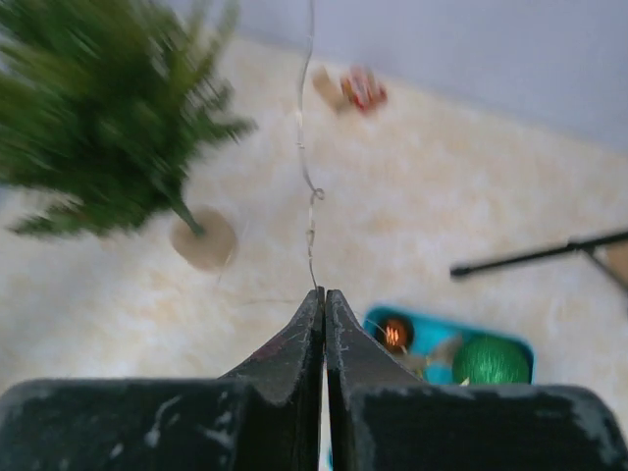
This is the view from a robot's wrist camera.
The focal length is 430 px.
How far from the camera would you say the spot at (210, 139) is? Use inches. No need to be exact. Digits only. 14
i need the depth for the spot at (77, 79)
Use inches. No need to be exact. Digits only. 12
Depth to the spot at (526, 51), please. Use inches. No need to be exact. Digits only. 21
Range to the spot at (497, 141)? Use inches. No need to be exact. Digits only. 24
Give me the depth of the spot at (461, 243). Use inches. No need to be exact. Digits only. 22
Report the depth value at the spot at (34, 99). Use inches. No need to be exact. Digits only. 13
